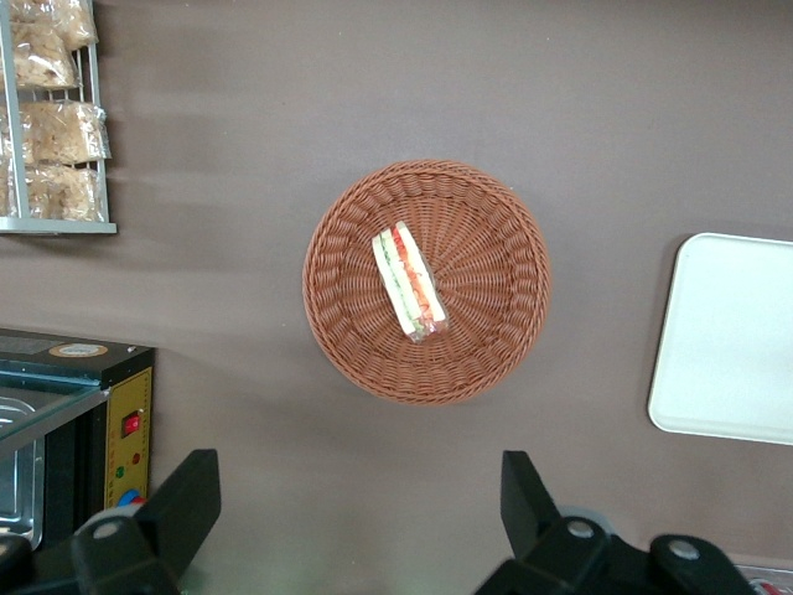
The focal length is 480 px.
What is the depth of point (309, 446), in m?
0.67
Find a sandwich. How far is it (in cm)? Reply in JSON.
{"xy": [409, 283], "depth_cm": 52.7}
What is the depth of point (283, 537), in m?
0.68
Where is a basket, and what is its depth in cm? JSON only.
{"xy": [496, 248], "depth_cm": 60.7}
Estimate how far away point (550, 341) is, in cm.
63.7
